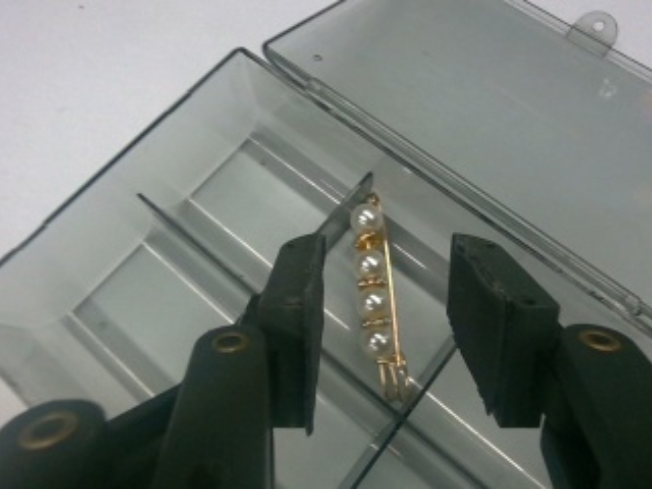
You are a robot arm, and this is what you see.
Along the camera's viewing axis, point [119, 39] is 22.1 centimeters out.
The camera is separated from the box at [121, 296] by 17.4 centimeters.
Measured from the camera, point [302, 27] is 21.4 centimeters away.
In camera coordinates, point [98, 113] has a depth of 20.7 centimeters.
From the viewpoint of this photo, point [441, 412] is 15.0 centimeters away.
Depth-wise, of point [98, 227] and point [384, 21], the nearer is point [98, 227].
